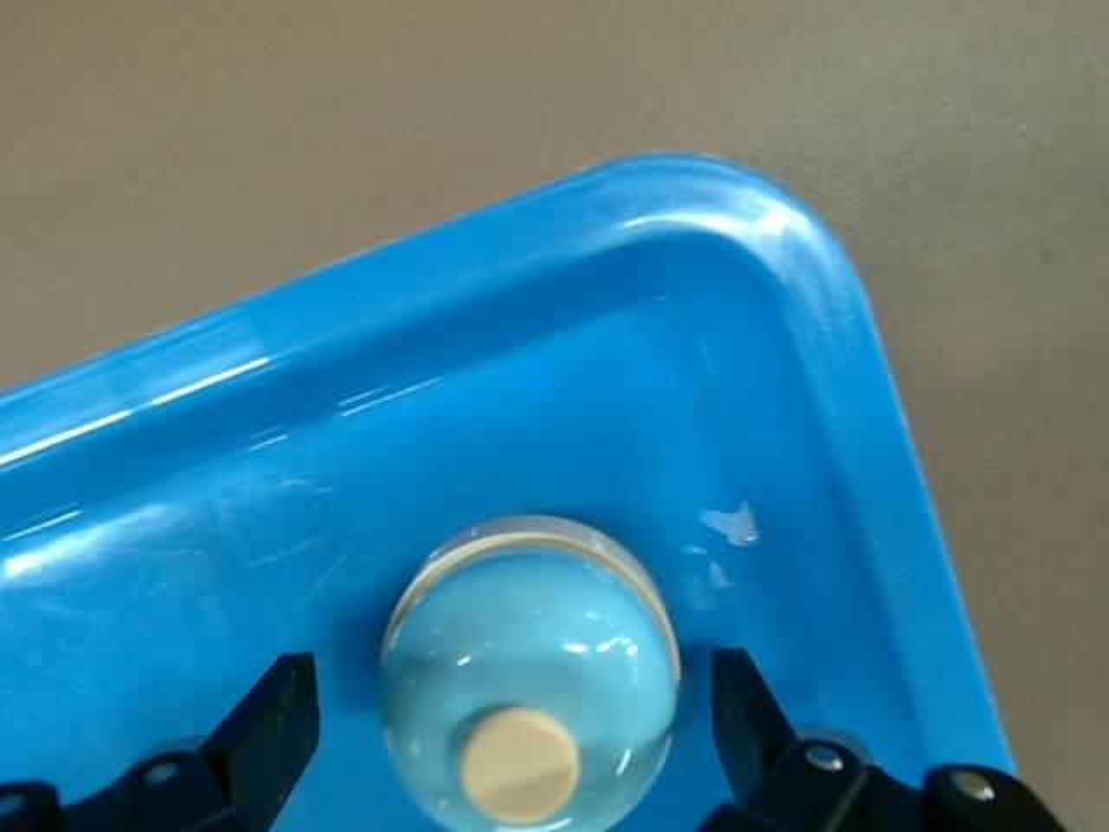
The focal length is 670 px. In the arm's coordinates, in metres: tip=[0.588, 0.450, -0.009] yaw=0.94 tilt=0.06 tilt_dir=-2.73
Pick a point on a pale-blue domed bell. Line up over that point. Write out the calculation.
Pale-blue domed bell: at (529, 685)
Spot straight below the gripper: (514, 662)
Gap right in the image ≈ 0.007 m
Gap up in the image ≈ 0.018 m, ignoring height (the point only appears below the landing spot because of the viewpoint)
Image right, in the arm's axes = (cos(yaw), sin(yaw)) = (cos(0.94), sin(0.94)) = (0.590, 0.808)
Image up, in the arm's axes = (-sin(yaw), cos(yaw)) = (-0.808, 0.590)
Move = gap right × image right + gap up × image up = 0.007 × (0.590, 0.808) + 0.018 × (-0.808, 0.590) = (-0.010, 0.016) m
Target = tip + move = (0.588, 0.450) + (-0.010, 0.016) = (0.578, 0.466) m
Length of the move = √((-0.010)² + 0.016²) = 0.019 m
Lined up before the move (within 0.02 m)? 0.019 < 0.02, so yes
